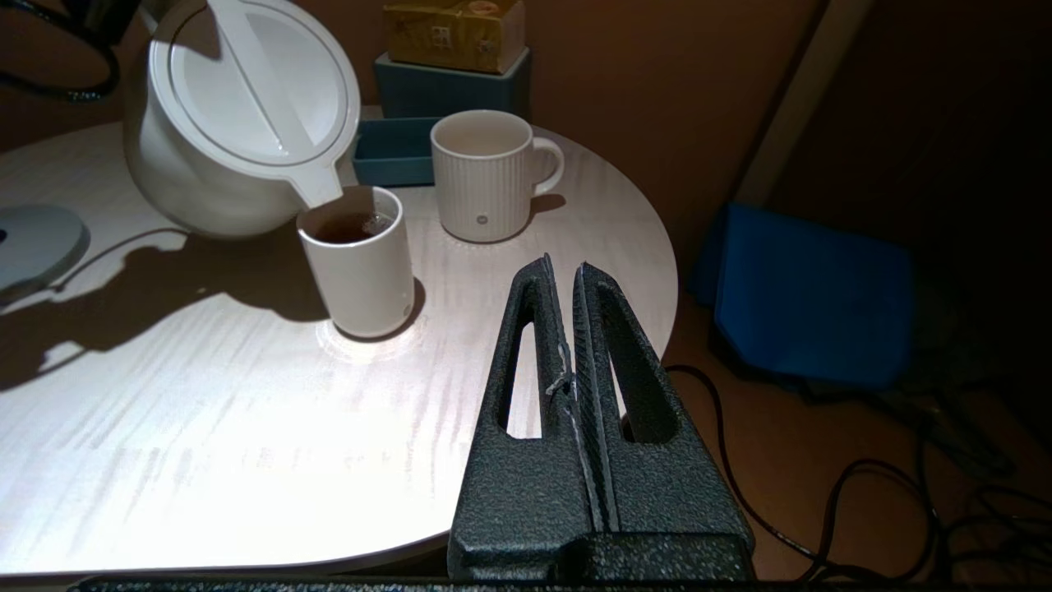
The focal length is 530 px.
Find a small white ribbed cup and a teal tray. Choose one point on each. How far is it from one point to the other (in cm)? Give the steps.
Small white ribbed cup: at (482, 189), depth ≈ 45.3 cm
Teal tray: at (395, 149), depth ≈ 59.0 cm
Gap in the image plane ≈ 13.2 cm
Depth gap = 59.0 - 45.3 = 13.7 cm
Distance = √(gap in the image plane² + depth gap²) = √(13.2² + 13.7²) = 19.0 cm
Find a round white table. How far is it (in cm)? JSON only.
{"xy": [247, 427], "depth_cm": 35.7}
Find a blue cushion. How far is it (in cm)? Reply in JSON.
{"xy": [809, 297], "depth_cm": 70.7}
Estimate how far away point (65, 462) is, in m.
0.335
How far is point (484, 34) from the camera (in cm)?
54.6
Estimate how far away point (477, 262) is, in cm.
48.0
